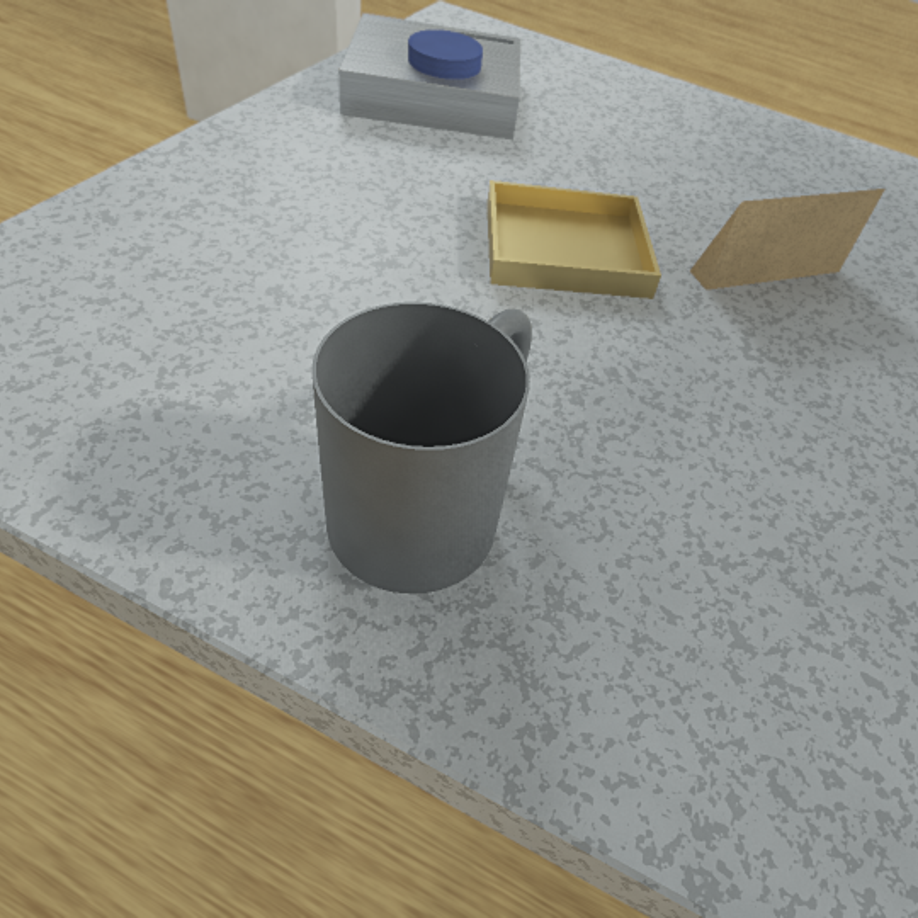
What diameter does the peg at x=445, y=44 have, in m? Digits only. 0.053
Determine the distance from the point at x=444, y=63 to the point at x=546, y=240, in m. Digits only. 0.165
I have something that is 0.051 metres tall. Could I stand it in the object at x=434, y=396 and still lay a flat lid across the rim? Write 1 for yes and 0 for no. 1
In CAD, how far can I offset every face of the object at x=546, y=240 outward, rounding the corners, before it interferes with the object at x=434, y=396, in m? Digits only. 0.105
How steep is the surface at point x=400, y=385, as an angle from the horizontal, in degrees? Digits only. 89
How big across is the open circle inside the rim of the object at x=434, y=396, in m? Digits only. 0.068
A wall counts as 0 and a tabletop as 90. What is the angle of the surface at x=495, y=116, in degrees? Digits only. 0
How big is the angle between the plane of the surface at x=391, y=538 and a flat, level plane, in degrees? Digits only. 89
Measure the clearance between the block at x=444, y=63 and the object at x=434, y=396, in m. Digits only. 0.279
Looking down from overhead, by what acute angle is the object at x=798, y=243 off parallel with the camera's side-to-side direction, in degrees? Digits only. 19
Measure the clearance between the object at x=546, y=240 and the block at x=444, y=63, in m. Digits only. 0.091
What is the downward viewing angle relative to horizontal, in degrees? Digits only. 49
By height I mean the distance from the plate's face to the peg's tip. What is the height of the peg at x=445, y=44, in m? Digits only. 0.013
